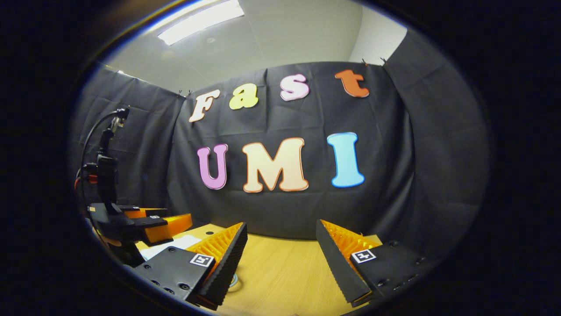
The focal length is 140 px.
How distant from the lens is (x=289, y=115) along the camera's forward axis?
2.597 feet

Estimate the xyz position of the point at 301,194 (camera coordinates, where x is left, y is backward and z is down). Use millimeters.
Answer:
(-111, -703, 191)

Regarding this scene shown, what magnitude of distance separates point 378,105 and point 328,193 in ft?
2.25

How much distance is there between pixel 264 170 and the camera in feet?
2.52

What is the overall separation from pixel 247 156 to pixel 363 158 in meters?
0.65

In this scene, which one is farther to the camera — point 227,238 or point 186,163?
point 186,163

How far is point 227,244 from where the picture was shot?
0.319 feet

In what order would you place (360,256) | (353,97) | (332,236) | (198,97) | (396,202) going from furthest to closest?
(198,97) > (353,97) > (396,202) > (332,236) > (360,256)

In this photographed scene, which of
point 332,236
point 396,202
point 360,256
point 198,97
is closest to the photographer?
point 360,256

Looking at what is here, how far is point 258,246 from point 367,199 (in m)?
0.64

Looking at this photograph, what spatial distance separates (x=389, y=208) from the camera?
0.60 meters

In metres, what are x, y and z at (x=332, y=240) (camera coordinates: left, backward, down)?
(-0.046, -0.100, 0.079)

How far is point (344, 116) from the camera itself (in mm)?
709

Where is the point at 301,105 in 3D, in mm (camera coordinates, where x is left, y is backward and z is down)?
(-130, -783, -383)

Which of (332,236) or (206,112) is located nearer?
(332,236)

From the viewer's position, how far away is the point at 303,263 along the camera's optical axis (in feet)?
1.50

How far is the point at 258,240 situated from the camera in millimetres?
683

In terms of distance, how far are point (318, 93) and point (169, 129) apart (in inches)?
49.69

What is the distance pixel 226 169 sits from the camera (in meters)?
0.81

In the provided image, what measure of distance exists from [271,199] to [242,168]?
0.859 ft

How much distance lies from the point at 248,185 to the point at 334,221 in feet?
1.73

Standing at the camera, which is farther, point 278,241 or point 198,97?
point 198,97

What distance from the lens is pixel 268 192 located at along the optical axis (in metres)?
0.74
